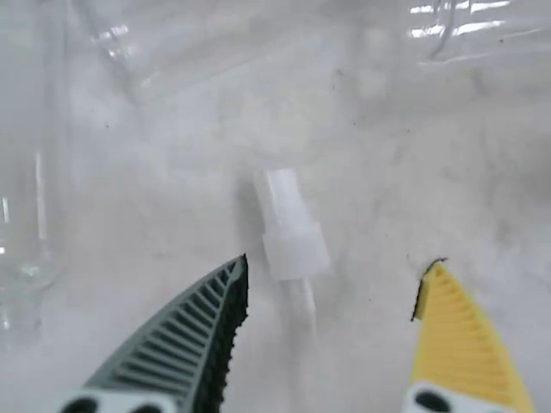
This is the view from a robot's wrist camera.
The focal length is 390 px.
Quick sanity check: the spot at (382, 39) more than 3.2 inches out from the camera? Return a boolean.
True
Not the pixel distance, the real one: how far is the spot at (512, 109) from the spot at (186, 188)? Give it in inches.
5.4
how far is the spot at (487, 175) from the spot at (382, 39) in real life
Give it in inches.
2.8
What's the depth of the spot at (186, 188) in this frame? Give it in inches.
6.4
